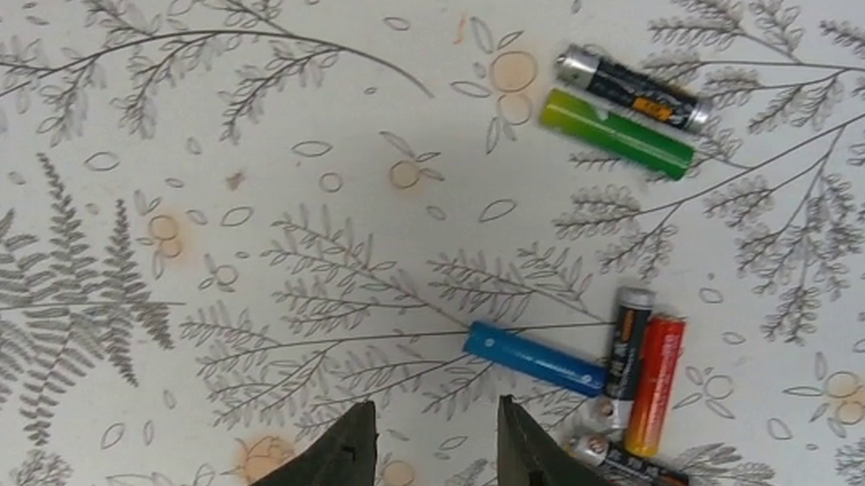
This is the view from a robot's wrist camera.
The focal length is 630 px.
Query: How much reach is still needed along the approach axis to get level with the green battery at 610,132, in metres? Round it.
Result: 0.07
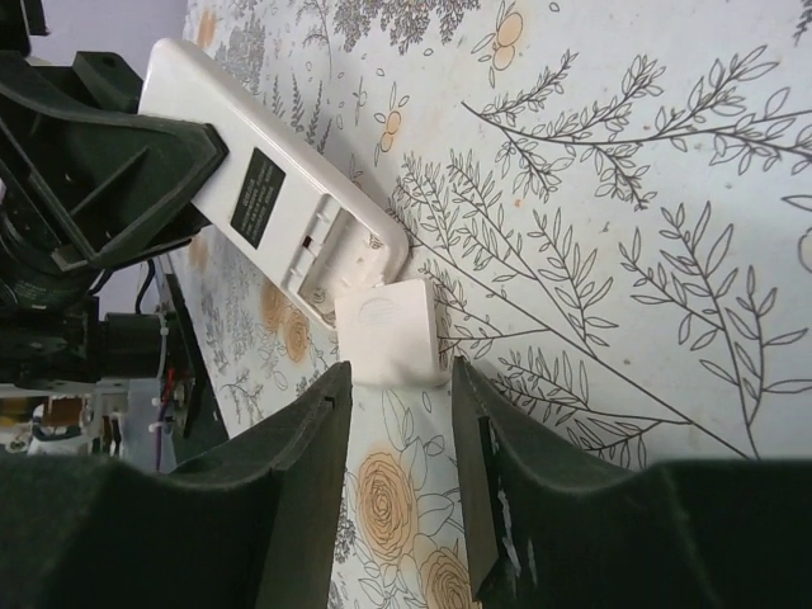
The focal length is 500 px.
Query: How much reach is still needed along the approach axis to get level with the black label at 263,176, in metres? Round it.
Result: 0.08
